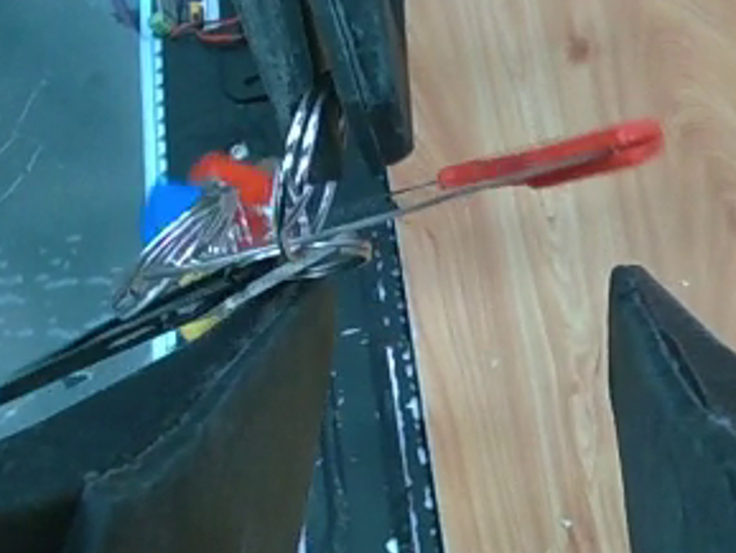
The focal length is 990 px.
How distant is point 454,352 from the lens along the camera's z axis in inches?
19.63

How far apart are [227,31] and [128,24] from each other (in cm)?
6.4

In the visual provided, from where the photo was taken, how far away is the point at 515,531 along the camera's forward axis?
46.9cm

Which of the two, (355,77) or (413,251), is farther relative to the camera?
(413,251)

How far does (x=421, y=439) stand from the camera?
49.2 cm

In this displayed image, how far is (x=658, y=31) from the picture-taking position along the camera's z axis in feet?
1.723

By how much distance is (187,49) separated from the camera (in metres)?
0.576

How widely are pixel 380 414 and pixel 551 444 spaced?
8.4 centimetres

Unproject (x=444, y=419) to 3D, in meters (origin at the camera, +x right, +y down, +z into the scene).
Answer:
(0.038, 0.068, 0.491)

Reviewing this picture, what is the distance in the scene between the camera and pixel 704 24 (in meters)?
0.521

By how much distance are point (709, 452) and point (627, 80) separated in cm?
47.2

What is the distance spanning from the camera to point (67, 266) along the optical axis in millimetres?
553

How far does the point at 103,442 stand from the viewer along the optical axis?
8.8 centimetres

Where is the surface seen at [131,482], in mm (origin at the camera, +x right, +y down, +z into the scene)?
(-17, 15, 77)

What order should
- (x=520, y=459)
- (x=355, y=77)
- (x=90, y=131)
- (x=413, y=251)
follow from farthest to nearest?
(x=90, y=131) > (x=413, y=251) > (x=520, y=459) > (x=355, y=77)

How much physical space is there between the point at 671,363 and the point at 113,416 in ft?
0.178

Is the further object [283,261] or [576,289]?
[576,289]

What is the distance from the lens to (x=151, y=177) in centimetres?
55.8

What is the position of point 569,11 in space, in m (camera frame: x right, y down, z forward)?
(0.113, -0.149, 0.540)

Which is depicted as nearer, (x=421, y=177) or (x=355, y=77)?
(x=355, y=77)

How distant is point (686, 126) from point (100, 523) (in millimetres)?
485

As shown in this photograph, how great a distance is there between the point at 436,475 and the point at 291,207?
38.4 centimetres

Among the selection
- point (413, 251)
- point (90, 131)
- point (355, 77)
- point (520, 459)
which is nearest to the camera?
point (355, 77)
